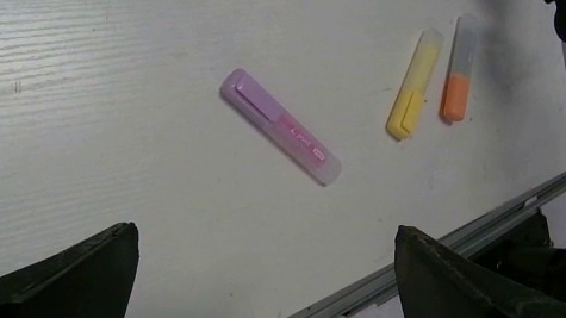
### Suppose the robot spins its wrist half a turn around the camera's viewing axis. Would the yellow highlighter at (x=404, y=116) then appear right or left of the slim lilac highlighter at (x=243, y=92)?
A: left
B: right
A

### If the picture were mirrored horizontally, on which side of the slim lilac highlighter at (x=243, y=92) would the yellow highlighter at (x=404, y=116) show up, right or left?
A: right
B: left
B

